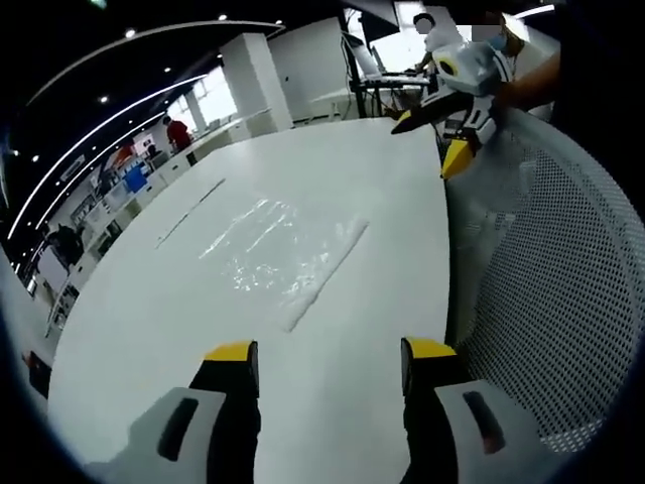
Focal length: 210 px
Quick one: the surface at (x=206, y=366) nearer the lens than the thin strip at (x=189, y=212)?

Yep.

Distance from camera: which is greater, the surface at (x=254, y=103) or the surface at (x=286, y=349)?

The surface at (x=254, y=103).

How far back from the lens is the surface at (x=329, y=156)? Use inches.

Approximately 19.4 inches.

Where along the depth axis is the surface at (x=146, y=223), counting from the camera? Use inches.

Approximately 23.5 inches.

What's the camera depth reading for the surface at (x=431, y=245)? Use inches.

Approximately 9.0 inches.

In this picture, how far from the camera is the surface at (x=434, y=253)? Use inches.

Approximately 8.7 inches.

From the surface at (x=146, y=223), how far is the thin strip at (x=189, y=212)? Use inches.

Approximately 13.0 inches.

